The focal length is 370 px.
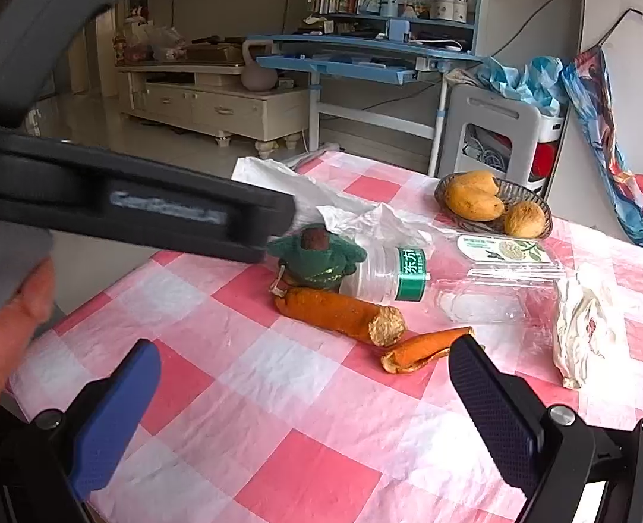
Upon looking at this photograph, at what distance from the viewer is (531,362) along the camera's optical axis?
23.3 centimetres

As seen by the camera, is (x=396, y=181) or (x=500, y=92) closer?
(x=396, y=181)

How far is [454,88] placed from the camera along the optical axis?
3.693ft

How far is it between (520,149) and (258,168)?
3.526 ft

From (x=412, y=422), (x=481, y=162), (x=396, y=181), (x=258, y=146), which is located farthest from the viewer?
(x=258, y=146)

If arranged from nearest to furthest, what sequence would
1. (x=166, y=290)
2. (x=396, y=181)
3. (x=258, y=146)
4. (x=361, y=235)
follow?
(x=361, y=235)
(x=166, y=290)
(x=396, y=181)
(x=258, y=146)

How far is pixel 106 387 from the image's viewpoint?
7.7 cm

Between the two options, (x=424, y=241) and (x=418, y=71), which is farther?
(x=418, y=71)

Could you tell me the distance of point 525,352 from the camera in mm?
242

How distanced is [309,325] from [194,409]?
0.10 metres

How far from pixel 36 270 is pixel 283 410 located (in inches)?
6.03

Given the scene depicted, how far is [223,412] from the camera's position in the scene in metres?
0.20

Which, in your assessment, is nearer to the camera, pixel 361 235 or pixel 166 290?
pixel 361 235

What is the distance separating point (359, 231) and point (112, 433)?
0.19 meters

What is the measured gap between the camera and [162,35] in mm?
1909

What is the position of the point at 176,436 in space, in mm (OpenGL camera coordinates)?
(-81, -100, -178)

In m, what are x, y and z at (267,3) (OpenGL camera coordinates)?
(-0.285, 1.408, -1.619)

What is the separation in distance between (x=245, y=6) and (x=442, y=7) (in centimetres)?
122.7

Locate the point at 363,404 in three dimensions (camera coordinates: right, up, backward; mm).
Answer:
(26, -87, -208)

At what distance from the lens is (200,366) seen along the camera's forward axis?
0.22 m

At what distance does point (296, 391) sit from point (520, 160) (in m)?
1.13

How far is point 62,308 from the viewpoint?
817 millimetres

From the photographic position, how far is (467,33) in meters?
1.10
